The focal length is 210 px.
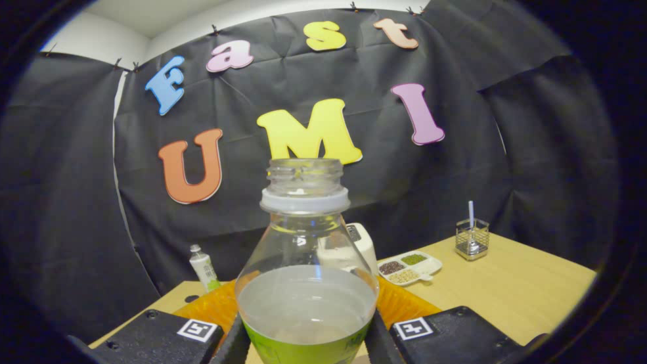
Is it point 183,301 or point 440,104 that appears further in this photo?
point 440,104

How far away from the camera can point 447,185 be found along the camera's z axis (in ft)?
2.355

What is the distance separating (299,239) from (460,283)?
47.6cm

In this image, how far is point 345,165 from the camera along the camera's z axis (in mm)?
704

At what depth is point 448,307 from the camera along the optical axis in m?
0.277

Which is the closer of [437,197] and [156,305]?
[156,305]

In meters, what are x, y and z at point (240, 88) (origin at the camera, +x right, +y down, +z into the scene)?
(-0.324, -0.436, 0.726)

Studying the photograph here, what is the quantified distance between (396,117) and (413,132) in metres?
0.090

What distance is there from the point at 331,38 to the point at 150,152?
1007 millimetres

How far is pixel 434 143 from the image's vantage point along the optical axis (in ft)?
2.374

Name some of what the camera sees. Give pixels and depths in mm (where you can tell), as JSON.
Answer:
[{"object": "divided tray", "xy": [411, 267], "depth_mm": 481}, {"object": "orange ribbed disc", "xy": [408, 305]}, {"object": "wire holder", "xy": [471, 238]}, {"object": "table", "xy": [513, 289]}, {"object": "bottle", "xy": [306, 289]}, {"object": "small tube", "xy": [204, 267], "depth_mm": 463}]

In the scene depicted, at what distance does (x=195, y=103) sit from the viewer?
0.717 m

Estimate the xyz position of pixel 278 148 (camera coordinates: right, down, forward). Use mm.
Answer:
(-151, -131, 706)

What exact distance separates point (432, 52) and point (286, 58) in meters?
0.724

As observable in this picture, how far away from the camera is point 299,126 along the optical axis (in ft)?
2.349

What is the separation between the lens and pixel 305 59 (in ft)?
2.422

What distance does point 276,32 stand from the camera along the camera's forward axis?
2.473 feet
